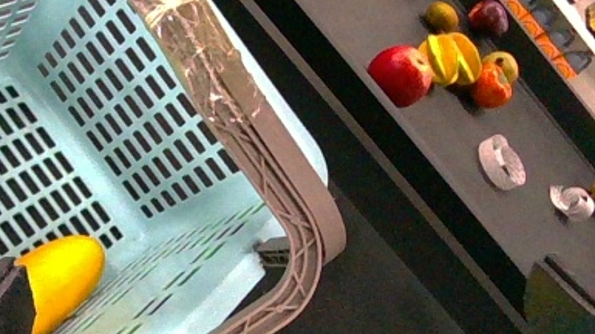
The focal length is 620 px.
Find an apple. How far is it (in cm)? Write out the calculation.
Position in the image: (399, 70)
Edge pixels: (383, 49), (423, 96)
Size in the image = sqrt((423 - 383)^2 + (96 - 49)^2) = 62 px
True size ≈ 9.6 cm
Distance from the camera = focal length * true size / size in the image = 620 * 9.6 / 62 = 96.0 cm
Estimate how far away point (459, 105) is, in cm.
117.7
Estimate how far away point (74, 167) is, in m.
0.559
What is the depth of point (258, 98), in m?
0.243
